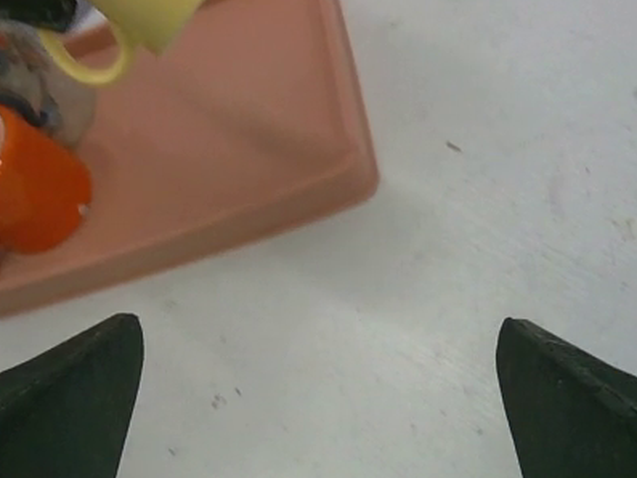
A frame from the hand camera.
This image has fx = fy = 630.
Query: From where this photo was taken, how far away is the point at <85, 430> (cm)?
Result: It's roughly 11.5cm from the lens.
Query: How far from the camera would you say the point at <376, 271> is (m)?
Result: Its depth is about 0.422m.
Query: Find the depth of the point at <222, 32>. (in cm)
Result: Looks like 53.2cm.
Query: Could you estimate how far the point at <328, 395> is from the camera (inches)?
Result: Roughly 15.7in.
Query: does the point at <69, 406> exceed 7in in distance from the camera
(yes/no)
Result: no
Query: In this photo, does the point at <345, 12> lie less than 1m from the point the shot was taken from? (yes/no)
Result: yes
